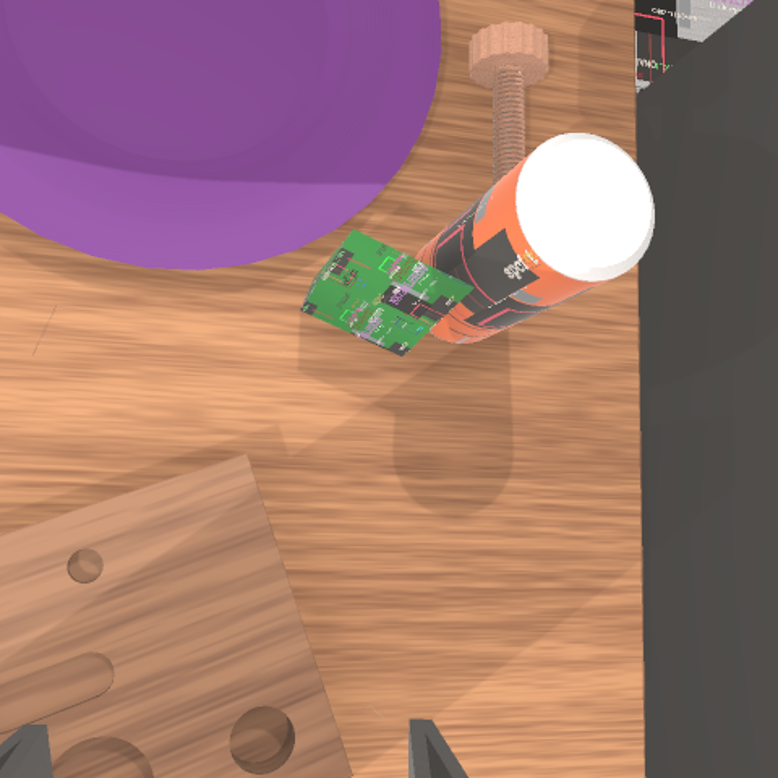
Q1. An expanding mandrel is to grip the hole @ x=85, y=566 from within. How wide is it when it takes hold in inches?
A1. 0.5

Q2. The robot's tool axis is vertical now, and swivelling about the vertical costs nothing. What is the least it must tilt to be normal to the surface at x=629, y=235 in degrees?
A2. 0

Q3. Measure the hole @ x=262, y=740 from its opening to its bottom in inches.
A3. 0.7

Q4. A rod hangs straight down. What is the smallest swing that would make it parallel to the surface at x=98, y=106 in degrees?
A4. 90

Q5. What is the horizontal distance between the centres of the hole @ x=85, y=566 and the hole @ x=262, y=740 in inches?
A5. 3.8

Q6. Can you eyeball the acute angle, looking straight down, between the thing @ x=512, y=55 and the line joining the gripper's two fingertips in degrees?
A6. 89

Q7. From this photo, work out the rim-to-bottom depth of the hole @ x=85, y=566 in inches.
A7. 0.3

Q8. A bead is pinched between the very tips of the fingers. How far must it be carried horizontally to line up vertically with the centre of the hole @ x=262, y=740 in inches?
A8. 2.9

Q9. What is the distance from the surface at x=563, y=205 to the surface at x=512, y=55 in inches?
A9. 5.9

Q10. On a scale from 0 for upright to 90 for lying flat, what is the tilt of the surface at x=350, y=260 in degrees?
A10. 12

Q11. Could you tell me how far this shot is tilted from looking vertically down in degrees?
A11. 18

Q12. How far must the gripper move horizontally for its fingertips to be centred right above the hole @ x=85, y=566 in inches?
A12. 1.1

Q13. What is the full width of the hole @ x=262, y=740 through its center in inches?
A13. 1.0

